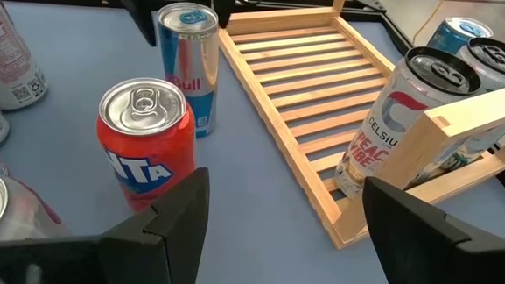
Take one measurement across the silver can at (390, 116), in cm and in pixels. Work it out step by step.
Physical size ≈ 12.7 cm
Edges: (343, 157), (457, 58)
Size in pixels = √((457 - 343)² + (157 - 58)²) = 151 px
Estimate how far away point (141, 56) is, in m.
0.413
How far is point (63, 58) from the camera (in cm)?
38.6
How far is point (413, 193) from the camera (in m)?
0.294
